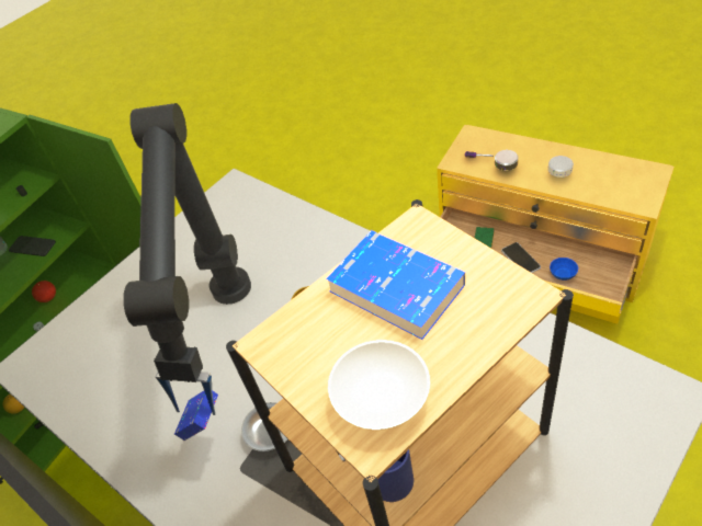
farther item, the box at (194, 416) vs the bowl at (378, 385) - The box
the spot at (570, 404) distance from viewpoint - 4.4ft
the spot at (332, 479) depth estimate - 3.5ft
the spot at (624, 373) distance from lens - 4.5ft
which nearer the spot at (296, 434) vs the spot at (661, 312) - The spot at (296, 434)
the spot at (204, 425) or the book at (397, 283) farther away - The spot at (204, 425)
the spot at (135, 359) z-depth - 5.1ft
3D dist the bowl at (378, 385) to the book at (397, 283) - 0.5ft
